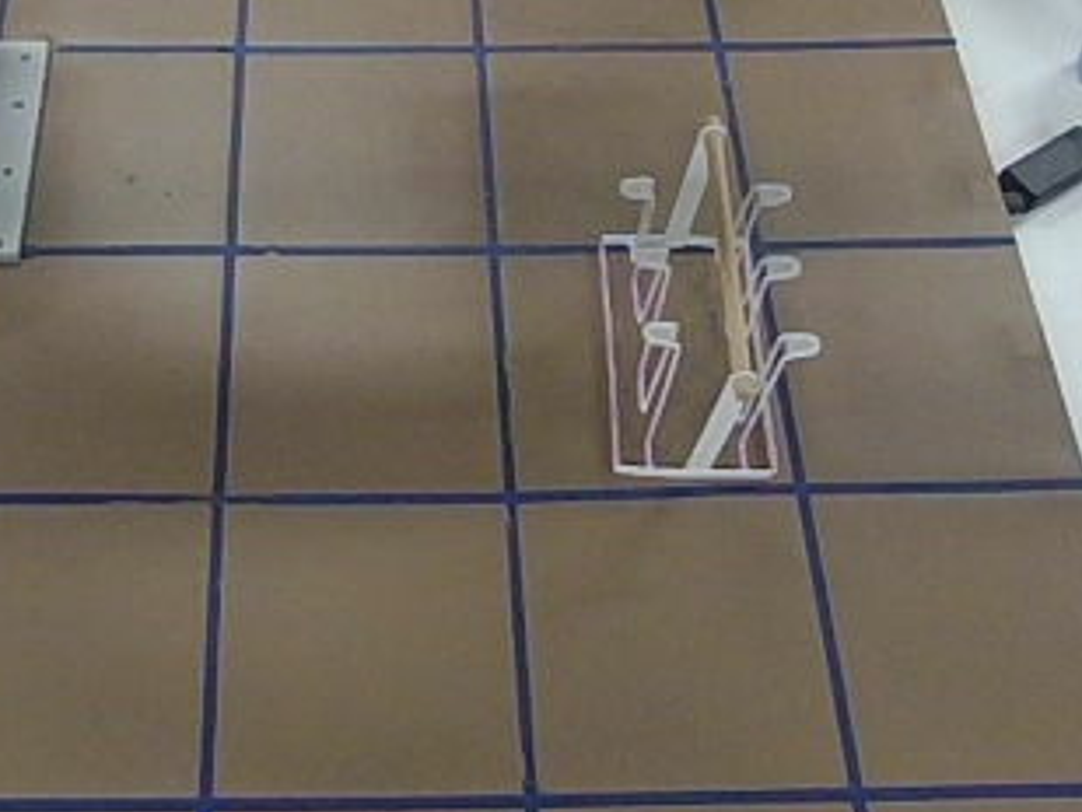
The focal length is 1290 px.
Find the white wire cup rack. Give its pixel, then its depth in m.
(691, 372), 1.117 m
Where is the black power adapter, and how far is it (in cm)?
(1076, 155), 130.2 cm
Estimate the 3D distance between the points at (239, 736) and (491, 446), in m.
0.311
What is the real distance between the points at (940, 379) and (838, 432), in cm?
10.8
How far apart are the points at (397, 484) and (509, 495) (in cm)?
9.3
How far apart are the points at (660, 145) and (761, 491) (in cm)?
35.7
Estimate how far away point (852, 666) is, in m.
0.991
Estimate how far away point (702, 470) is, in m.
1.058
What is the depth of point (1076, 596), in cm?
101.6
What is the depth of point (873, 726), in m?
0.971
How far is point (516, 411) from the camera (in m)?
1.102
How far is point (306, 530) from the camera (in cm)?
105.3
